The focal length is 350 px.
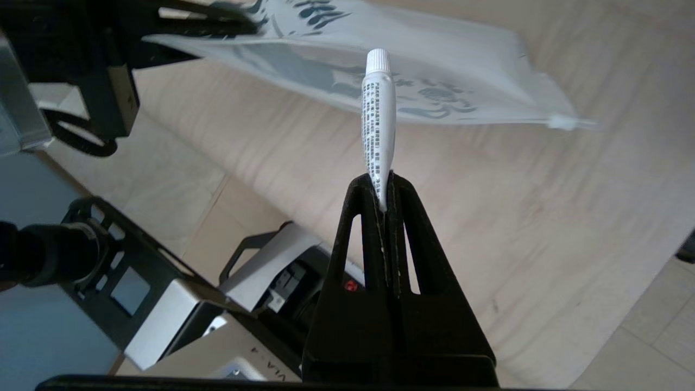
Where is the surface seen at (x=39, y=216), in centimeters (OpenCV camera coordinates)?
(-106.8, 7.0, 119.9)

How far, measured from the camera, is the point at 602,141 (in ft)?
0.732

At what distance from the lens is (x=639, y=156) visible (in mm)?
215

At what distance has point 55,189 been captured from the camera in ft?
4.521

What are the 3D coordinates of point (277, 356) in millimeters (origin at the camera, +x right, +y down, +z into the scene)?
(-101, 224, 489)

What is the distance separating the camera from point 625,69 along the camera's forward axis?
0.729ft

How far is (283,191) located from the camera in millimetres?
298

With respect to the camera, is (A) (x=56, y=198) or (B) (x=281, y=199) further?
(A) (x=56, y=198)

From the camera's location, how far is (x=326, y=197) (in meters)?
0.285

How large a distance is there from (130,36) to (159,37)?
0.016m

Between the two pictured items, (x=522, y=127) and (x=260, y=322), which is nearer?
(x=522, y=127)

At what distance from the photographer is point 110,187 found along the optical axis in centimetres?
145.9

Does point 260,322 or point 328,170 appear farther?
point 260,322

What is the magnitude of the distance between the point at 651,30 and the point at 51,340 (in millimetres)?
1338

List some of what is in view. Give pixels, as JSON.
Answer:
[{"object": "bag", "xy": [412, 71]}]

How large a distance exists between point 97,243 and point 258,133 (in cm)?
40.3

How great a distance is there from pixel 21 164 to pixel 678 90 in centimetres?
190.6

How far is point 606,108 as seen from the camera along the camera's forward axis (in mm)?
224
